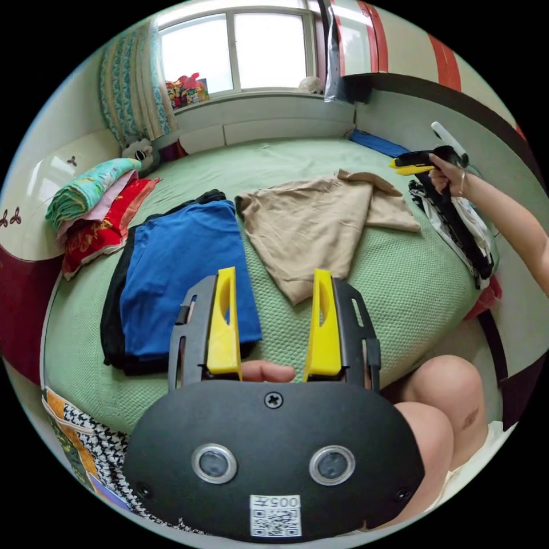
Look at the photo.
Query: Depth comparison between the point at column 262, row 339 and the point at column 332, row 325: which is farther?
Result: the point at column 262, row 339
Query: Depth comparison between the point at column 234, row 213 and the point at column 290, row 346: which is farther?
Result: the point at column 234, row 213
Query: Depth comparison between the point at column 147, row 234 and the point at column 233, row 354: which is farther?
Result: the point at column 147, row 234
